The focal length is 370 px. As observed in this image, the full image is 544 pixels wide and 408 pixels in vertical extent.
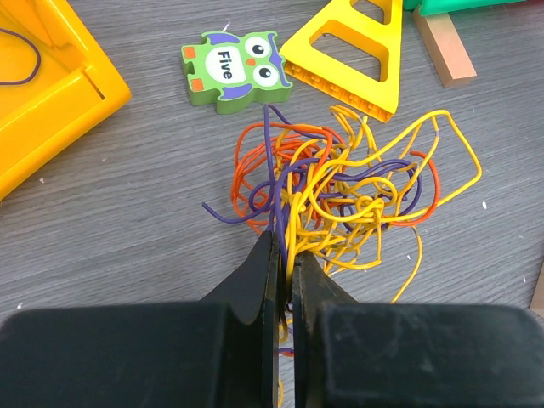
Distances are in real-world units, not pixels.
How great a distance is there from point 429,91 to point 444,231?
11.8 cm

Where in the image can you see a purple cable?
(11,83)

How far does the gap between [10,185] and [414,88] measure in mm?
282

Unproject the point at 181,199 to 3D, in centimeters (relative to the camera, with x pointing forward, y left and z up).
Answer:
(23.8, 5.7, 0.3)

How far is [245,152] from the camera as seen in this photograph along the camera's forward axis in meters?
0.253

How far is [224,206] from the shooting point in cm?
24.1

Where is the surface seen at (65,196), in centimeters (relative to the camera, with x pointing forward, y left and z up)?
(22.7, 12.4, 0.4)

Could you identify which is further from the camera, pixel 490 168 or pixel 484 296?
pixel 490 168

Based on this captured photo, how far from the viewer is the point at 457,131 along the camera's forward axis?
0.284 metres

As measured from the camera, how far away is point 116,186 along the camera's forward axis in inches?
9.20

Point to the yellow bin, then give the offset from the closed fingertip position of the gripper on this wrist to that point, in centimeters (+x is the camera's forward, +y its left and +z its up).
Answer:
(20, 127), offset (4.4, 13.4, 5.7)

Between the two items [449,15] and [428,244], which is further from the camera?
[449,15]

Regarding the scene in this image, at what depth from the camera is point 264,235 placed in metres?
0.145

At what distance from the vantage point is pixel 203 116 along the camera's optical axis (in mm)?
256

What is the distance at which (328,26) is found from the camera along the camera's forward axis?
0.285 m

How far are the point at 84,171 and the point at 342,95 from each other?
18.4 centimetres

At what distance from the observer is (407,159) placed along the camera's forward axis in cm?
27.3

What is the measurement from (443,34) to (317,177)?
0.799 feet

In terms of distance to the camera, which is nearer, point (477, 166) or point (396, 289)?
point (396, 289)
